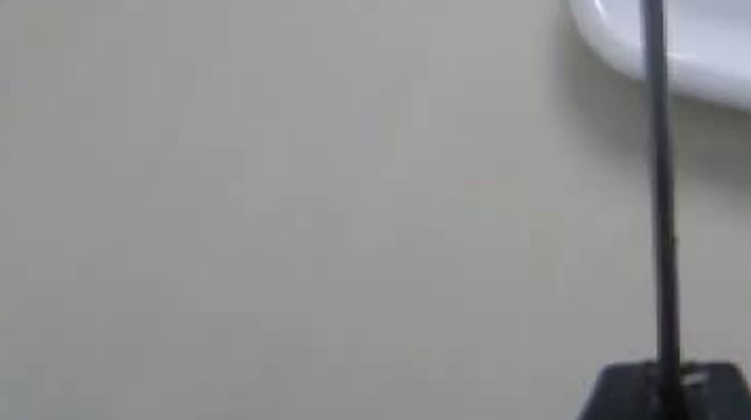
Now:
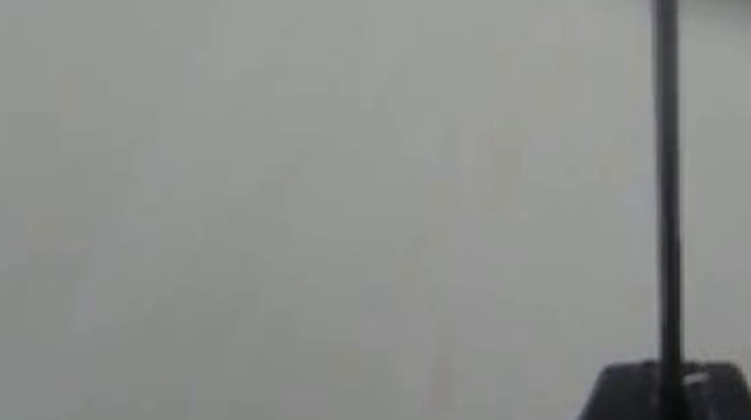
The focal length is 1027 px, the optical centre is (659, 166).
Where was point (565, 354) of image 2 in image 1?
out of view
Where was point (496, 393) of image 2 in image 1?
out of view
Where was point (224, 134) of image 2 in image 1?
[225, 319]
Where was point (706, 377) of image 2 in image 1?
on the gripper
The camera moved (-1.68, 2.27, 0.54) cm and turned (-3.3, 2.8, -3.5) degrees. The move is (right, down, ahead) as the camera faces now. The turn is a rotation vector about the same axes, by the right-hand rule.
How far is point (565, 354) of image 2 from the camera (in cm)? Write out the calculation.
Match in image 1: out of view, so can't triangulate
Depth by eye ≈ 19.3 cm
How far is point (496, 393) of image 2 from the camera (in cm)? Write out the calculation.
Match in image 1: out of view, so can't triangulate
Depth by eye ≈ 19.6 cm
